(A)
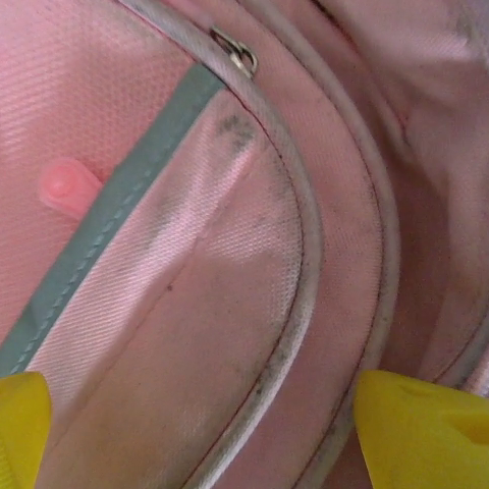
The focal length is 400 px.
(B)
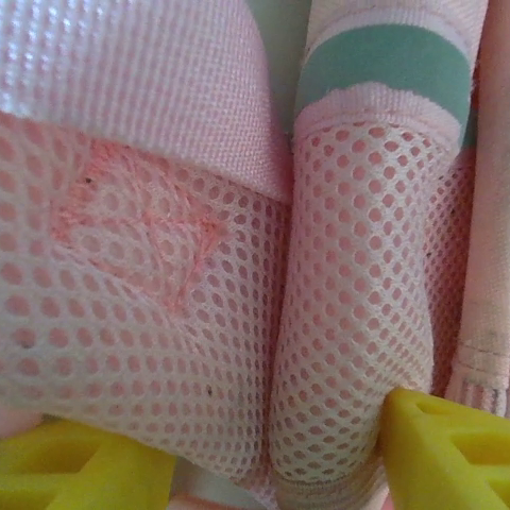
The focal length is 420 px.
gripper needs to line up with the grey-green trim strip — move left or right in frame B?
Right

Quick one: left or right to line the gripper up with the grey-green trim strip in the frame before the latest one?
Left

